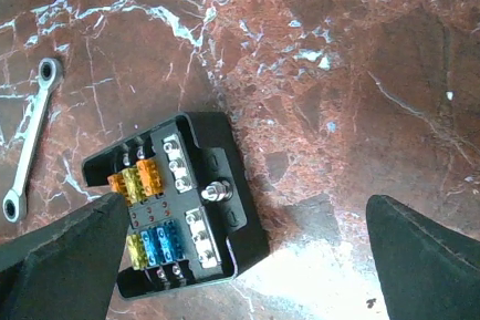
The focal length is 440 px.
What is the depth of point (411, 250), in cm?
10.8
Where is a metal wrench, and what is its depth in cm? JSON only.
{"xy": [51, 68], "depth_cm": 30.3}
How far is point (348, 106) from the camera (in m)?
0.200
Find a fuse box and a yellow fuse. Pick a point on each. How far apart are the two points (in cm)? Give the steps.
Fuse box: at (196, 231), depth ≈ 22.1 cm
Yellow fuse: at (147, 167), depth ≈ 22.6 cm
Difference in the image plane ≈ 4.1 cm
Depth difference = 22.6 - 22.1 = 0.5 cm
Distance = √(difference in the image plane² + depth difference²) = √(4.1² + 0.5²) = 4.1 cm
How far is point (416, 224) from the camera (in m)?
0.110
